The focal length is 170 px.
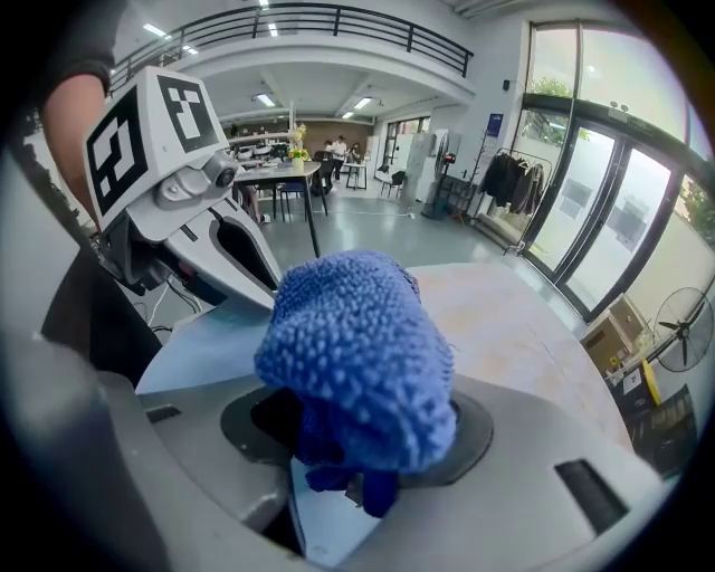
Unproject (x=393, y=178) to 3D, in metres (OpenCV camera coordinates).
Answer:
(0.975, -2.719, 3.958)

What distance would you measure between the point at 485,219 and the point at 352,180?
3637 millimetres

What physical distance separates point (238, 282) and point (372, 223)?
2266 millimetres

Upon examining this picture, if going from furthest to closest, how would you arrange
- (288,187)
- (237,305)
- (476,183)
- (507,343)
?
(476,183) → (288,187) → (507,343) → (237,305)

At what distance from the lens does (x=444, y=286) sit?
0.248 meters

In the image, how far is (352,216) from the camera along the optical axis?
2.363 m

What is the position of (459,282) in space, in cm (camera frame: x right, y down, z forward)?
(17.4, 0.0, 25.9)

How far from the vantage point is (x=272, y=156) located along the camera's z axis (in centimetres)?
213.7

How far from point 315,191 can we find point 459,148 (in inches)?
121.76

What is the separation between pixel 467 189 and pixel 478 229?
75.4 centimetres

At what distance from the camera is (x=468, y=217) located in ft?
9.141

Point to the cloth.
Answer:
(359,334)

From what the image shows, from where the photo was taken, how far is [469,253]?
1.907m

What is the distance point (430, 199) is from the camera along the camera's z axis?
331.8 centimetres

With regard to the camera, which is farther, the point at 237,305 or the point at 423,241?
the point at 423,241

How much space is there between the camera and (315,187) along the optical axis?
8.556ft

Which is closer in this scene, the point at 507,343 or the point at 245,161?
the point at 507,343

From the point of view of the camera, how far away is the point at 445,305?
22.0 centimetres
